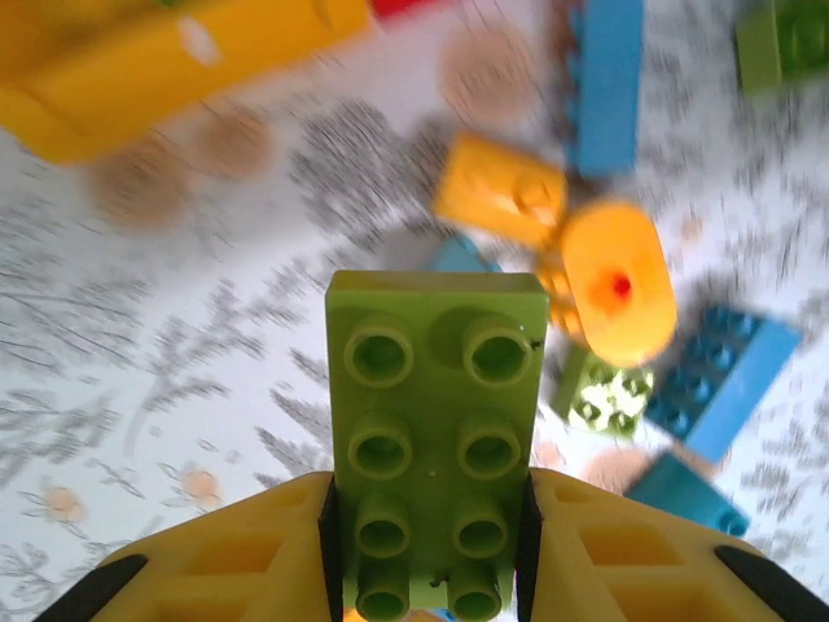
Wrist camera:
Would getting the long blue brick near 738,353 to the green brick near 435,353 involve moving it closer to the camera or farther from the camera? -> closer
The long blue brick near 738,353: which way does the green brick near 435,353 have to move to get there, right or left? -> right
